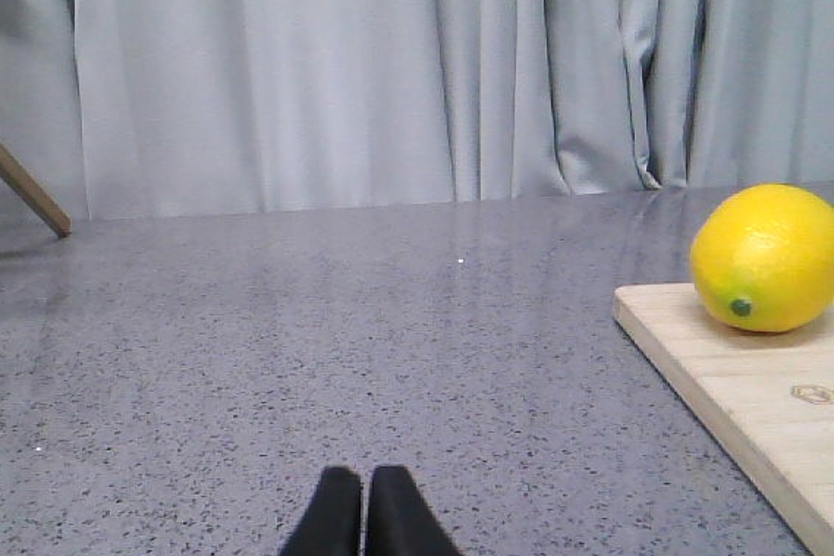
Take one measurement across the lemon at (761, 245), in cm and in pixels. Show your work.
Actual size ≈ 7.1 cm
Opposite edges: (761, 185), (761, 332)
Size in pixels = 332 - 185 = 147 px
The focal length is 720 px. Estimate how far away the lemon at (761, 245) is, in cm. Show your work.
Depth = focal length * actual size / size in pixels = 720 * 7.1 / 147 = 34.8 cm
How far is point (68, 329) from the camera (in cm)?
45.2
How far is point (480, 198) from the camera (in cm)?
74.9
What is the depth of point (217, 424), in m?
0.330
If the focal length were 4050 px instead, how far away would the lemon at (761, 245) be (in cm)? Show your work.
Depth = focal length * actual size / size in pixels = 4050 * 7.1 / 147 = 195.6 cm
